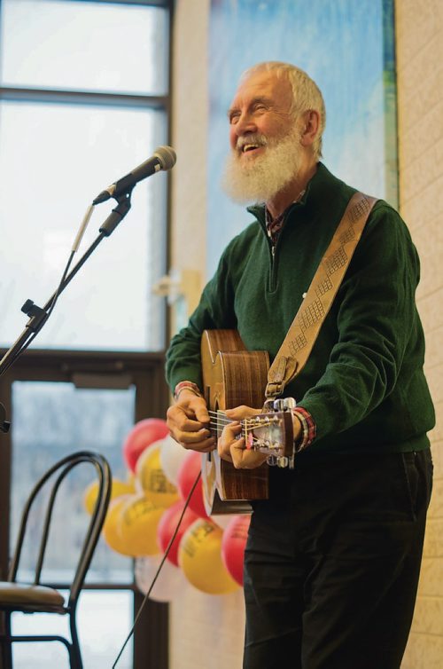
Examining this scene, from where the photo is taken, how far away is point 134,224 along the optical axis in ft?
32.9

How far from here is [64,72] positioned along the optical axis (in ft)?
33.4

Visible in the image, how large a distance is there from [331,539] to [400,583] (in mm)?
138

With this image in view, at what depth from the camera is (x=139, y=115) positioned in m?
10.3

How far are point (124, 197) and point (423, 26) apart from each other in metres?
1.10

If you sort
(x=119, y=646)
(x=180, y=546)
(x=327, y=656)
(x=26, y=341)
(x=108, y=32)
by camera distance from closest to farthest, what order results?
(x=327, y=656) → (x=26, y=341) → (x=180, y=546) → (x=119, y=646) → (x=108, y=32)

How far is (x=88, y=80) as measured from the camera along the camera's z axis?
10.2 meters

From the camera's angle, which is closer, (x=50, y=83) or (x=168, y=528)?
(x=168, y=528)

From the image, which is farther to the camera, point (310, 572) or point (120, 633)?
point (120, 633)

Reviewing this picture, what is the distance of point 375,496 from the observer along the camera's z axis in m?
2.92

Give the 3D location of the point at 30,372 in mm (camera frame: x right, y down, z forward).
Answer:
(-1044, 206, 9325)

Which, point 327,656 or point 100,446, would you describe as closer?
point 327,656

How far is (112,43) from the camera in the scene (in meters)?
10.4

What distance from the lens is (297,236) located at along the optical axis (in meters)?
3.35

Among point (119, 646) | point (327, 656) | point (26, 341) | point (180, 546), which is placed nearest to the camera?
point (327, 656)

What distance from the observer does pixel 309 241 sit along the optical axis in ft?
10.8

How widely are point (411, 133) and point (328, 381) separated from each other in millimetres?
1680

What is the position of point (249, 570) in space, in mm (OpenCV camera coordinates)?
(53, 448, 3234)

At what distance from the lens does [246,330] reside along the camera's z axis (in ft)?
11.5

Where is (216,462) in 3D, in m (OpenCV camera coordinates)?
(-0.01, 0.26, 3.46)

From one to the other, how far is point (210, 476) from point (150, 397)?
5772 mm

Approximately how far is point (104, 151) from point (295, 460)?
719 centimetres

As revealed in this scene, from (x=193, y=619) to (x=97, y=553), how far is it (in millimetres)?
1277
